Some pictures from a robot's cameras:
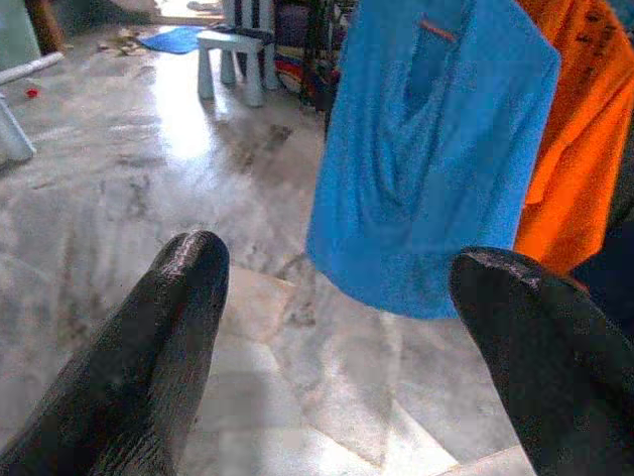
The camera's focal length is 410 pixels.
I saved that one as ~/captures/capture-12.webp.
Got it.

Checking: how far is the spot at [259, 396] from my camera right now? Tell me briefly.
Roughly 34.0 inches.
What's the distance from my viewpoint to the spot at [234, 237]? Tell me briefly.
Its depth is about 47.8 inches.
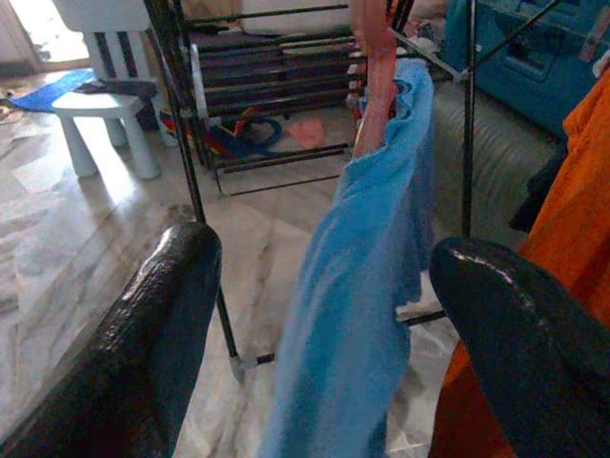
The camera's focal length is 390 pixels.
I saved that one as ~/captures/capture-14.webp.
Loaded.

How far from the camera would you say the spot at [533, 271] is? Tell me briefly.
The camera is 2.9 inches from the spot at [533, 271].
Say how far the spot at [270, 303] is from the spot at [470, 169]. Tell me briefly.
It's about 21.8 inches.
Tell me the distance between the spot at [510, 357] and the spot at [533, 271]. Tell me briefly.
0.7 inches or so.
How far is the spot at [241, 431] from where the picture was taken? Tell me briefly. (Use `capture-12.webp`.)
32.1 inches or so.
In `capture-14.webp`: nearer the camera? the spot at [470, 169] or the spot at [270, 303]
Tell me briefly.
The nearer one is the spot at [470, 169].
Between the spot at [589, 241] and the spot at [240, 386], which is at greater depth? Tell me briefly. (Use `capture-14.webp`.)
The more distant is the spot at [240, 386].
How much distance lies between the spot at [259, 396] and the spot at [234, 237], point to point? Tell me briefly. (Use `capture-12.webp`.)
It's about 19.6 inches.
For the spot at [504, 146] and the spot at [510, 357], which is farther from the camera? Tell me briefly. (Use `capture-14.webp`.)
I'd go with the spot at [504, 146].
